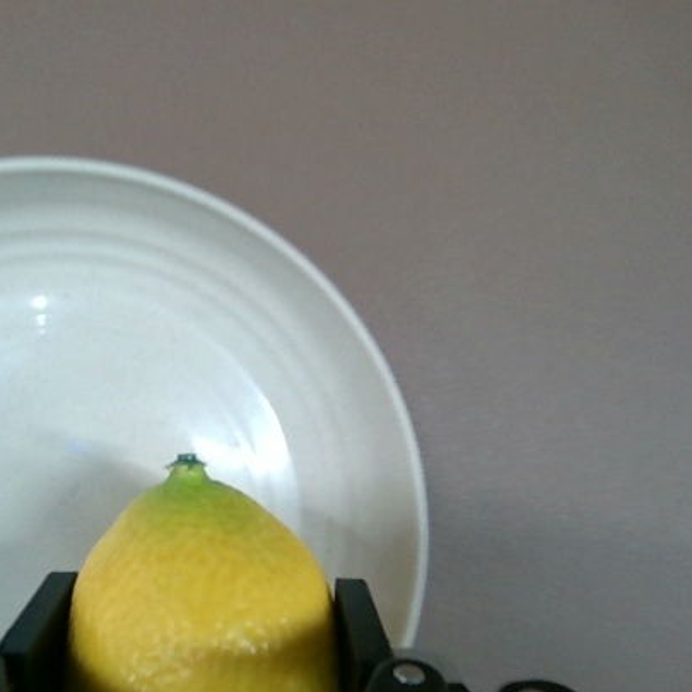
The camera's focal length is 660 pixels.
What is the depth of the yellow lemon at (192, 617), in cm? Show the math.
Real span ≈ 5.5 cm
Edge pixels: (70, 617), (332, 617)
Span in pixels = 332 - 70 = 262 px
Depth = focal length · real span / span in pixels = 660 · 5.5 / 262 = 13.9 cm
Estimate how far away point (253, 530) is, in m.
0.15
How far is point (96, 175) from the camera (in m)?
0.17
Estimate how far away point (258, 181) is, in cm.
20.8
